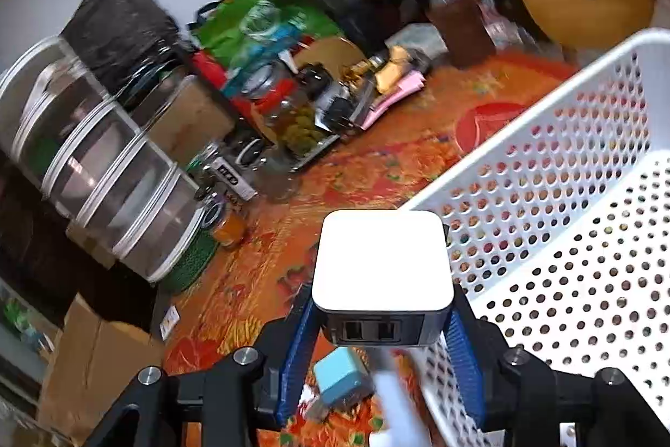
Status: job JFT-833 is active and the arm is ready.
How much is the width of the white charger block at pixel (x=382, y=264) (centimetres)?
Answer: ~4.7 cm
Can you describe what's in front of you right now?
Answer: My gripper is holding a small white block with dark ports on one face, above a table with a red and orange floral cover. A white basket full of holes is on the right, and a light blue block lies below the gripper. Jars, clear containers and other clutter fill the back and left, with a cardboard box at the lower left.
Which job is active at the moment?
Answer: The active job is JFT-833.
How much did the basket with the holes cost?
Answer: I can't tell its price from the photo.
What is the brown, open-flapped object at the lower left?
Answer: A cardboard box.
